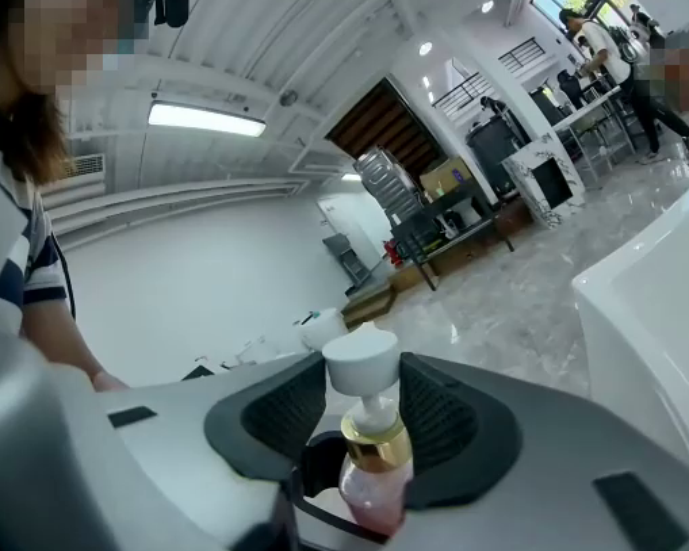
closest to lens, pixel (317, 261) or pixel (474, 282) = pixel (474, 282)
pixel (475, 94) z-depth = 4.6m
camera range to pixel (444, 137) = 2.1m
